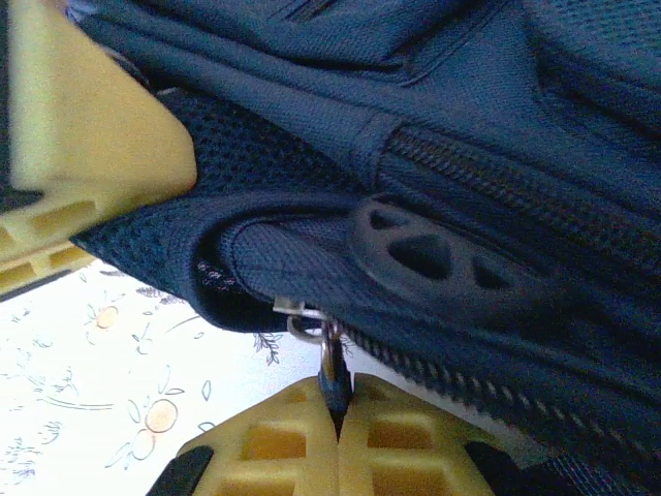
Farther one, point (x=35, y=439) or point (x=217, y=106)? Point (x=35, y=439), I'd say.
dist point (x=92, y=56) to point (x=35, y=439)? About 14.9 centimeters apart.
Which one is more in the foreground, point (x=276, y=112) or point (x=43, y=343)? It's point (x=276, y=112).
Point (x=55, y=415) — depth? The camera is 15.1 centimeters from point (x=55, y=415).
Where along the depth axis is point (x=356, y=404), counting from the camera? Looks like 7.8 centimeters.
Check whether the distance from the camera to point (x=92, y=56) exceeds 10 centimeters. No.
